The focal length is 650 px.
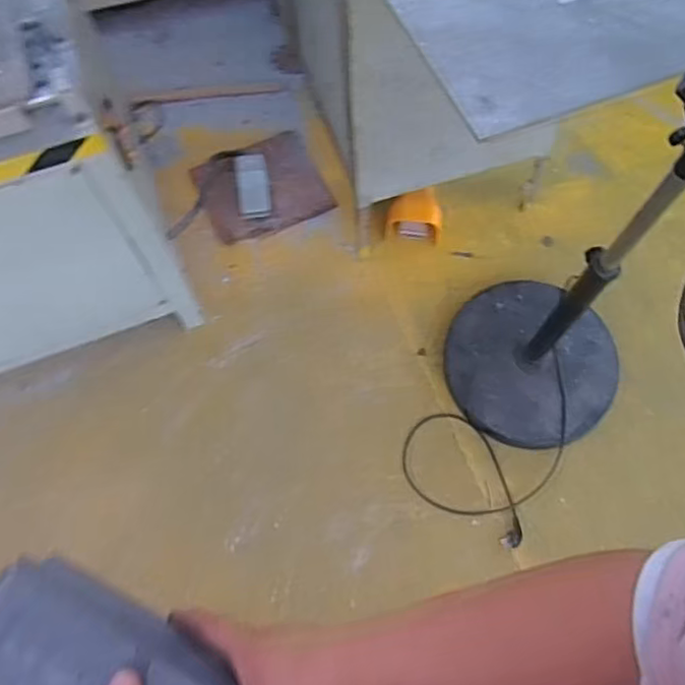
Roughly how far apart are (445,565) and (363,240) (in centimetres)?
77.0

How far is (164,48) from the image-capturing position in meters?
2.07

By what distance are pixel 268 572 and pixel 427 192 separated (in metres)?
1.00

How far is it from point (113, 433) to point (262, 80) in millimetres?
1277

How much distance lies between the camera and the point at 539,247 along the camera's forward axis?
5.848 feet

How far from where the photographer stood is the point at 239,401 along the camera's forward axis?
1.60 m

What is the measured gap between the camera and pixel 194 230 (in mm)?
1697

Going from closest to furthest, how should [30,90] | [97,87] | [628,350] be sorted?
[30,90], [97,87], [628,350]

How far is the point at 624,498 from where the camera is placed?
4.787ft

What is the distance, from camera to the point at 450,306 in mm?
1696

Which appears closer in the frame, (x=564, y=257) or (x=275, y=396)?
(x=275, y=396)

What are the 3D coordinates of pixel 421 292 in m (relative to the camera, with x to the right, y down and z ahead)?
(0.210, -0.135, 1.702)

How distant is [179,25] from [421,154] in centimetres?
114.1

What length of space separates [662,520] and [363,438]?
0.69 metres

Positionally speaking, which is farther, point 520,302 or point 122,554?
point 520,302

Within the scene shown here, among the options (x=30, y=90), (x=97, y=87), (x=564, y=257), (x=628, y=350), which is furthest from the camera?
(x=564, y=257)

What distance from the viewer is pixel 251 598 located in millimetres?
1438

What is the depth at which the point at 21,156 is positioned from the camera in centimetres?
102.9

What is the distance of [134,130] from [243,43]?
65.3 centimetres

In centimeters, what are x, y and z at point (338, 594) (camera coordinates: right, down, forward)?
(0.0, 51.5, 143.4)

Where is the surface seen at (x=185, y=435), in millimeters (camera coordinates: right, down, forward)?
(-346, 202, 1554)

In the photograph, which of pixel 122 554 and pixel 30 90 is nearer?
pixel 30 90

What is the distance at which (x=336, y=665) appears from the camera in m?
0.45
